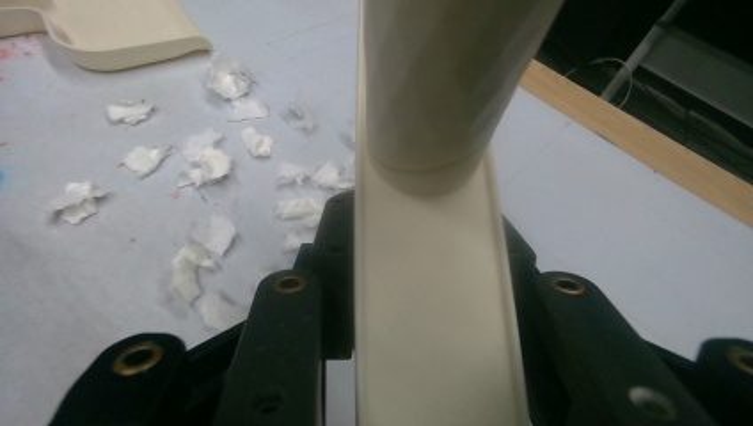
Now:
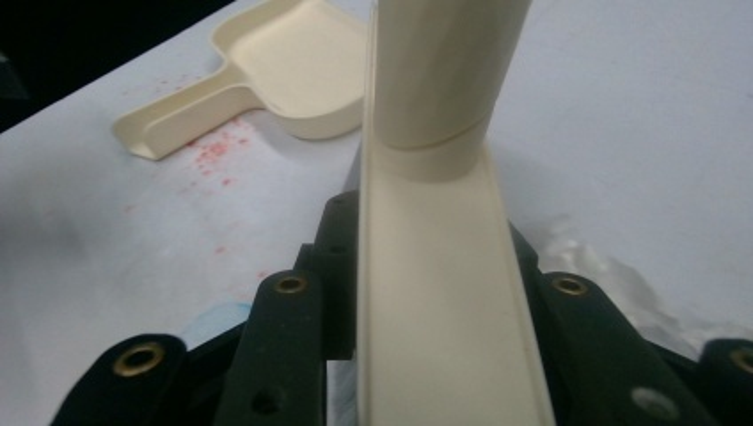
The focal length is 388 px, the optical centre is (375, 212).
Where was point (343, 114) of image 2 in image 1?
[110, 56]
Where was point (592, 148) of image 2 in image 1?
[261, 118]
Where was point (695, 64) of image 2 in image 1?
[348, 90]
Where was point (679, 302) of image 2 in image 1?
[246, 197]
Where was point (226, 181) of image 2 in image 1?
[0, 78]
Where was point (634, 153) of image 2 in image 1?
[281, 127]
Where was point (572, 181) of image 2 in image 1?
[237, 133]
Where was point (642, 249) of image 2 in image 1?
[247, 172]
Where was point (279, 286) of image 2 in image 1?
on the gripper
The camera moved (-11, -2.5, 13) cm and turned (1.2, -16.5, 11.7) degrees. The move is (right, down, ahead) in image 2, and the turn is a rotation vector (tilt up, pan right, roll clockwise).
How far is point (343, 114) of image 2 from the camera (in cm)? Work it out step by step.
Same point in image 1: (110, 56)
Lens distortion: small
Without the rotation = (110, 56) rotated by (-1.2, 16.5, -11.7) degrees = (230, 125)
Disparity in x = 230 - 343 = -113 px
Pixels from centre = 230 - 375 = -145 px
Depth = (focal length * move right - pixels from centre * move ahead) / disparity = (388 * (-11) - (-145) * 13) / (-113) = (-4268 - (-1885)) / (-113) = -2383 / (-113) = 21.1 cm
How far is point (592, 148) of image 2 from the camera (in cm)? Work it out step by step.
Same point in image 1: (261, 118)
Lens distortion: small
Without the rotation = (261, 118) rotated by (-1.2, 16.5, -11.7) degrees = (361, 143)
Disparity in x = 361 - 592 = -231 px
Pixels from centre = 361 - 375 = -14 px
Depth = (focal length * move right - pixels from centre * move ahead) / disparity = (388 * (-11) - (-14) * 13) / (-231) = (-4268 - (-182)) / (-231) = -4086 / (-231) = 17.7 cm
